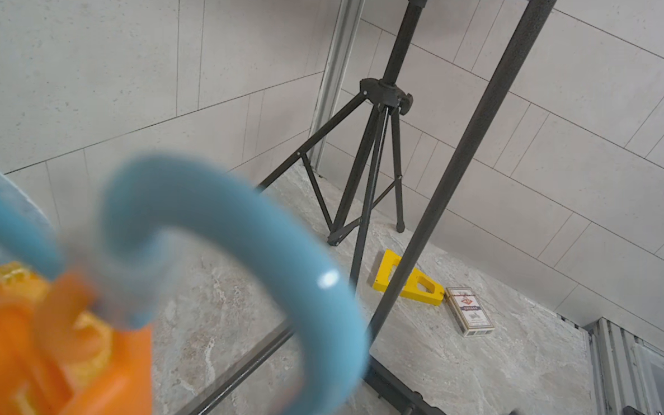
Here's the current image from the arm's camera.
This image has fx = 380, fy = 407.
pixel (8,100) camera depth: 32.6 cm
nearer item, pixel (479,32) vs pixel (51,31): pixel (51,31)
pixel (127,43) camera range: 39.1 cm
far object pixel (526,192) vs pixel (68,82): pixel (526,192)
